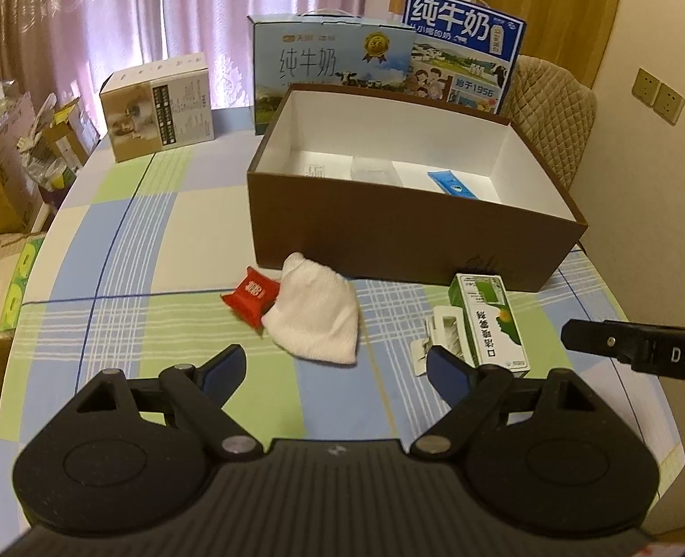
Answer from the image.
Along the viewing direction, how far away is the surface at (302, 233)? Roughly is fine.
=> 30 centimetres.
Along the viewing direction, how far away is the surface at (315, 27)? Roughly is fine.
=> 39 centimetres.
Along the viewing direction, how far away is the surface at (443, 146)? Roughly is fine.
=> 47 centimetres.
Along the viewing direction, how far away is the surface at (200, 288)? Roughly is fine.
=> 32 centimetres.
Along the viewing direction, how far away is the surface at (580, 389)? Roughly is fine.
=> 7 centimetres.
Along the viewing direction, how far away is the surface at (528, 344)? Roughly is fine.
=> 31 centimetres.
